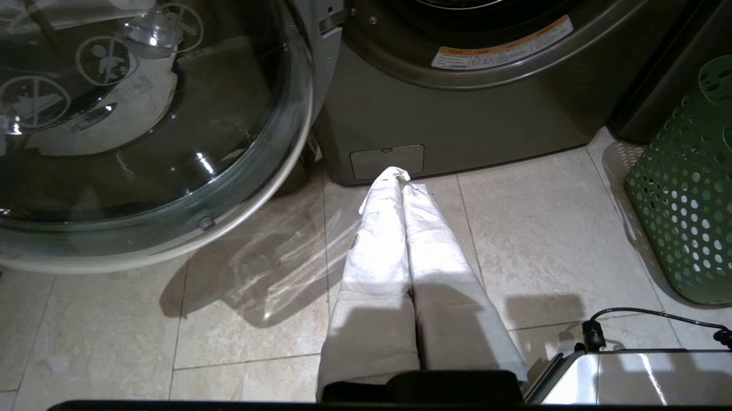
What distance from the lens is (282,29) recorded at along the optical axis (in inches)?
16.32

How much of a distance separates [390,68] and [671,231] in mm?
616

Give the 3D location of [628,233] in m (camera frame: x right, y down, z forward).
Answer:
(0.576, 0.053, 0.806)

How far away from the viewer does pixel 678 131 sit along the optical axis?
2.115 feet

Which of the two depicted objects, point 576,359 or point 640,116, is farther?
point 640,116

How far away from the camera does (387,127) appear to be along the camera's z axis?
73.5cm

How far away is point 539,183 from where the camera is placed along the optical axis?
885mm

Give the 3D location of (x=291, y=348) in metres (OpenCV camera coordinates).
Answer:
(-0.155, 0.288, 0.763)

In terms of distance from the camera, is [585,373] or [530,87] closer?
[585,373]

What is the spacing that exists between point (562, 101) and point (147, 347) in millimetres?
1007

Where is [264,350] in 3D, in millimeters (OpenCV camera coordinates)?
(-211, 294, 765)

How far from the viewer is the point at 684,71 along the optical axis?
719mm

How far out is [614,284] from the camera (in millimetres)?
760

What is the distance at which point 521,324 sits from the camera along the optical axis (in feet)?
2.433

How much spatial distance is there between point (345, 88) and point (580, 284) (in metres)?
0.620

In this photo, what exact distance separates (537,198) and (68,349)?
110.5cm

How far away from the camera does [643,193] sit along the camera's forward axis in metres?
0.770

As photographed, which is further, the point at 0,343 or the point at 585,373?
the point at 0,343

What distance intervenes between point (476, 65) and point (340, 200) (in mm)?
434

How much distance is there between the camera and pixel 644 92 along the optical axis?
0.792m

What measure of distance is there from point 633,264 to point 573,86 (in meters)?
0.395
